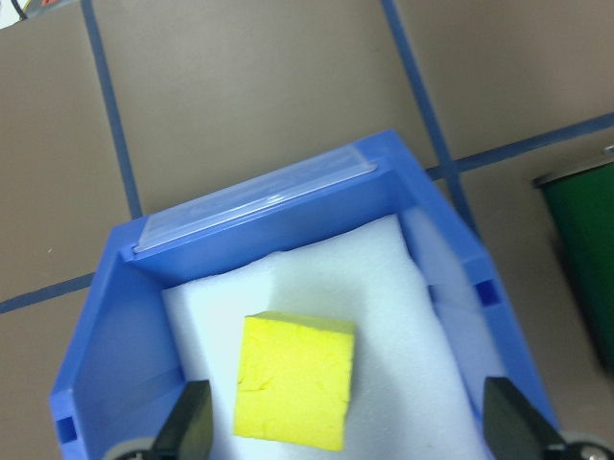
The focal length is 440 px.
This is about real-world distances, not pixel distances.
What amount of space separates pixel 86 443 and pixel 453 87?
1.033 feet

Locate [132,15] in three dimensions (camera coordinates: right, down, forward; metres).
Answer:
(-0.149, -0.180, 0.371)

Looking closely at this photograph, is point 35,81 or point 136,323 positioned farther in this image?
point 35,81

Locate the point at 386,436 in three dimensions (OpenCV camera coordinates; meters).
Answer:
(0.047, 0.127, 0.273)

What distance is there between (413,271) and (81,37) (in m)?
0.335

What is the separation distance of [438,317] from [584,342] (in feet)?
0.347

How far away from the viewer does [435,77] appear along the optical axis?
0.331m

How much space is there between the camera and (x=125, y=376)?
23.6cm

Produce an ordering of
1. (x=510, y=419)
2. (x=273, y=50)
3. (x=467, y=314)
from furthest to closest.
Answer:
1. (x=273, y=50)
2. (x=467, y=314)
3. (x=510, y=419)

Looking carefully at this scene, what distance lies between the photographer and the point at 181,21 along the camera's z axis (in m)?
0.365

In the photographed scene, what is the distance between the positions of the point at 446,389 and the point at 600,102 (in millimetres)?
229

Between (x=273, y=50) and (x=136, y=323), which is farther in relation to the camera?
(x=273, y=50)

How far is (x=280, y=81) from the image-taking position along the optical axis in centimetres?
34.7

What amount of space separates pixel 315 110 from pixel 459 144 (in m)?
0.110

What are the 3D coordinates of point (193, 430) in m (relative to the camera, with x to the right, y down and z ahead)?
(-0.032, 0.054, 0.119)

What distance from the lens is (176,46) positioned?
0.362m

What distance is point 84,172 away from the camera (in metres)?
0.359

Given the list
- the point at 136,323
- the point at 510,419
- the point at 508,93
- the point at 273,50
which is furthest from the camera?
the point at 273,50

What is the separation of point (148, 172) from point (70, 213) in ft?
0.233

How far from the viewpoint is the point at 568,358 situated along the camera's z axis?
0.295m

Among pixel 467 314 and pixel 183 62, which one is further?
pixel 183 62

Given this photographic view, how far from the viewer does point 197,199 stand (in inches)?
11.44

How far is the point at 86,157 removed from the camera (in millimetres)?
360
